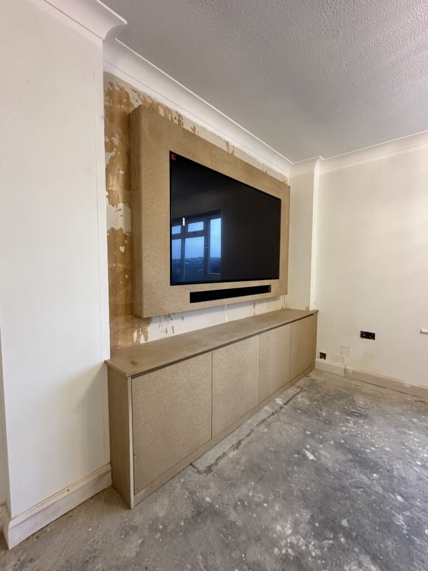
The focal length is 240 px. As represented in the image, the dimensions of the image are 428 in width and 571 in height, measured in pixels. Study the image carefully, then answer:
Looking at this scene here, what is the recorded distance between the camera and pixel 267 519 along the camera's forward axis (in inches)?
50.2

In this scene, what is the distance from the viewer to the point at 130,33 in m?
1.40

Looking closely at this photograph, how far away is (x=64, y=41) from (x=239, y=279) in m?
1.94

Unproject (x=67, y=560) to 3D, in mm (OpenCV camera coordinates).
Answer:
(-654, 1228, 1084)

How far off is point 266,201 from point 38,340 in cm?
240

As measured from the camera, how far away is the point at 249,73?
1664 mm

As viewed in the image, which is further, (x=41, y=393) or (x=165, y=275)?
(x=165, y=275)

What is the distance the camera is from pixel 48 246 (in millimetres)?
1208

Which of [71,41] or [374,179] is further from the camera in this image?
[374,179]

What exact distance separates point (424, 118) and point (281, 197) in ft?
4.55

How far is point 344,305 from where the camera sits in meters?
3.03

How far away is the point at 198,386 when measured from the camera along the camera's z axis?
166 centimetres

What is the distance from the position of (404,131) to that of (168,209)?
2509 millimetres

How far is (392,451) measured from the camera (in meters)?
1.78

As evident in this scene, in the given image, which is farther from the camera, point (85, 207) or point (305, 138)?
point (305, 138)

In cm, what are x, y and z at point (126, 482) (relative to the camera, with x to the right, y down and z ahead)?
(-48, 109, 134)

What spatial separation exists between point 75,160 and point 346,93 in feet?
6.56

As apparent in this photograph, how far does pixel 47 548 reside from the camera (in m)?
1.13

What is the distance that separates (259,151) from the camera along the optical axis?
274cm

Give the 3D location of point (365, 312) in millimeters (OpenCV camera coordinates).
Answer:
(1802, 321, 2875)

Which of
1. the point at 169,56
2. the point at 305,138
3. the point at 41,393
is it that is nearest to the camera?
the point at 41,393

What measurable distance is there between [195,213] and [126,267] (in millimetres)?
674

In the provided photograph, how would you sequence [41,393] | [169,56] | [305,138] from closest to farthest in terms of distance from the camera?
[41,393] → [169,56] → [305,138]
